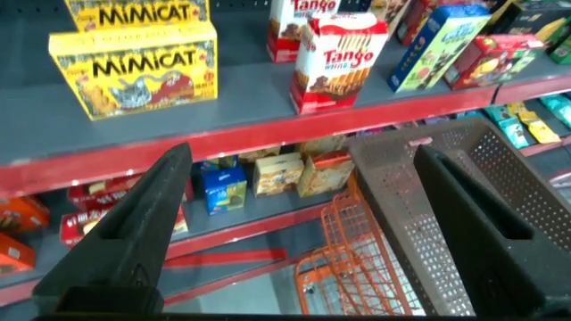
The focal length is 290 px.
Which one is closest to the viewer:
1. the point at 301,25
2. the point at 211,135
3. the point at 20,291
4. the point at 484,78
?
the point at 211,135

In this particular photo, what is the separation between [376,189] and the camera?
1.568 feet

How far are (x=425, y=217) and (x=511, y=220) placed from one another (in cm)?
53.5

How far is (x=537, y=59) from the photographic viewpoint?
682 millimetres

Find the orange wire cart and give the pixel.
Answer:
[348,254]

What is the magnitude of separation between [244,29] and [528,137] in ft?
4.025

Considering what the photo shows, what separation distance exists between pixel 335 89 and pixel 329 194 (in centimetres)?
50.7

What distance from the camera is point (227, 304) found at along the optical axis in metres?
1.129

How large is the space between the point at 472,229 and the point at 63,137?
440 mm

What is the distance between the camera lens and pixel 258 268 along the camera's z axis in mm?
1148

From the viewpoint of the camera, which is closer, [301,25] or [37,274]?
[301,25]

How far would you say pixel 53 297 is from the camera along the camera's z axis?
0.061 m

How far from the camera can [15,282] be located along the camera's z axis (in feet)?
2.075

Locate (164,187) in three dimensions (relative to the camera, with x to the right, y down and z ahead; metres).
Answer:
(-0.039, 0.009, 0.094)

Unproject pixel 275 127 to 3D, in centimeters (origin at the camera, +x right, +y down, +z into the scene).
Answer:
(-1.5, -4.8, 44.6)

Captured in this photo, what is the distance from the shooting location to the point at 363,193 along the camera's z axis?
53.1cm

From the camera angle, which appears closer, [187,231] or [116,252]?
[116,252]

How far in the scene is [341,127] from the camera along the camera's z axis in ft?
1.621
